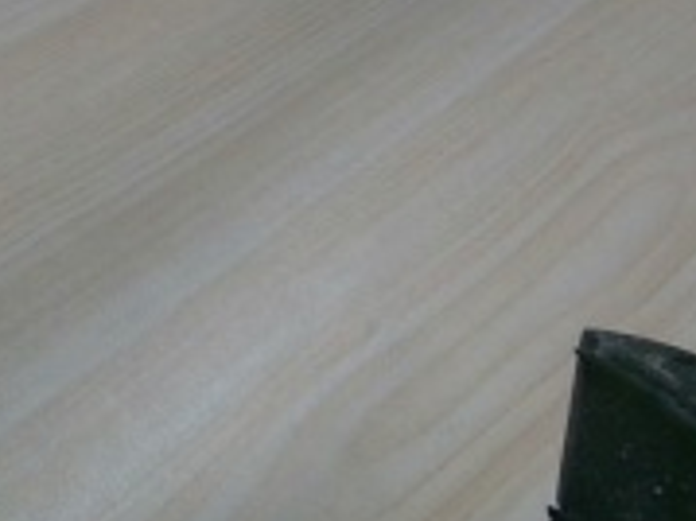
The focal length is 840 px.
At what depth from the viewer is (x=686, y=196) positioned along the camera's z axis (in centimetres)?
20.6

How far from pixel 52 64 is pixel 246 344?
0.280 feet

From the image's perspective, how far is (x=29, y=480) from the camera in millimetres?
128

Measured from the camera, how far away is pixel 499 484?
0.150 metres

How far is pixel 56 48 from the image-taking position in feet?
0.629

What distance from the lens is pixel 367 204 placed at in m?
0.183

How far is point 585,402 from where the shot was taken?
9.7cm

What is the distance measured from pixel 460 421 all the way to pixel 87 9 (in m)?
0.132

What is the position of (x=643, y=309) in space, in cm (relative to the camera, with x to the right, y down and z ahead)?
(5.7, 1.0, 18.2)

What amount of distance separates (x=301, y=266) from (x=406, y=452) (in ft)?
0.139

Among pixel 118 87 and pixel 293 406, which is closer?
pixel 293 406

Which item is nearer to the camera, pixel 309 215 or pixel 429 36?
pixel 309 215

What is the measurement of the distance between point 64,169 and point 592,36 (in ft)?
0.464

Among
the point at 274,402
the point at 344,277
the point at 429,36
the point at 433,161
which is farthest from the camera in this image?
the point at 429,36

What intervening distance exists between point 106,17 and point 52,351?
0.314ft

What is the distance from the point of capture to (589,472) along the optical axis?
0.315 feet

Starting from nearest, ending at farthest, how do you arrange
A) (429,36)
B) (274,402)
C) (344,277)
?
(274,402), (344,277), (429,36)

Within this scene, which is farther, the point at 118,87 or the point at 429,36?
the point at 429,36

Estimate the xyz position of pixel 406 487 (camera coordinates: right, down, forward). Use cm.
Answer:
(0.9, 3.8, 14.5)

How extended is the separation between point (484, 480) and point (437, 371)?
2.2 centimetres

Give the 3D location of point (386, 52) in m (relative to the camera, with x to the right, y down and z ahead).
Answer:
(0.008, -0.051, 0.215)

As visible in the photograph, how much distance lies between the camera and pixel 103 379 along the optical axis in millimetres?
143

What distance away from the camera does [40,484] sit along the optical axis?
0.128 m
